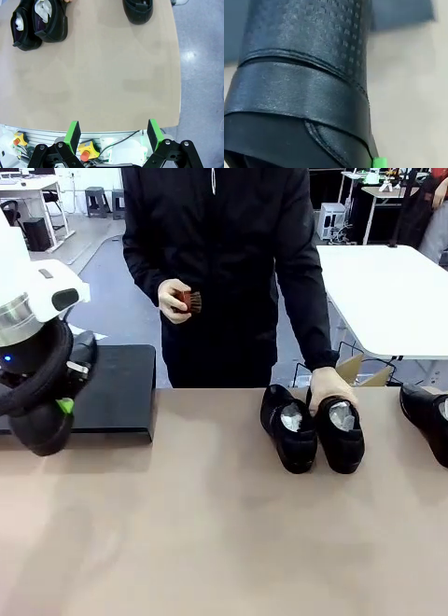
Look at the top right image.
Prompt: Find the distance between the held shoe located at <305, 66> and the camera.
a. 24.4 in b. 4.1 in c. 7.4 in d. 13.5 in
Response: b

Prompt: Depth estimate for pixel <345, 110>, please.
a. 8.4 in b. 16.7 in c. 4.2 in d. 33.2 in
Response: c

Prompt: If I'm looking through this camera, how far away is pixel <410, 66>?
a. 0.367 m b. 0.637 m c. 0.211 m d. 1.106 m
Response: a

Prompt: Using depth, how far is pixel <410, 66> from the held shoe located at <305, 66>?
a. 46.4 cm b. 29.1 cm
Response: b

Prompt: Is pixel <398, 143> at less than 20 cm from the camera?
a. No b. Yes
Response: a

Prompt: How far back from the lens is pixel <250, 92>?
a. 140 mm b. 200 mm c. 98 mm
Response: c

